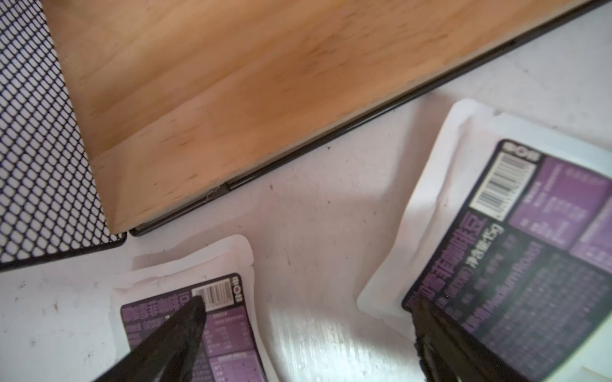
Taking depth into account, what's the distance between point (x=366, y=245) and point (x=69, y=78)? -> 186 mm
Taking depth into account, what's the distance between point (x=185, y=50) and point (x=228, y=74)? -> 27 mm
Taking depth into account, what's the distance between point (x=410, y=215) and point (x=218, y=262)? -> 97 mm
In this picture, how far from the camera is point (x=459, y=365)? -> 68 mm
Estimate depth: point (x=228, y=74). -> 102 mm
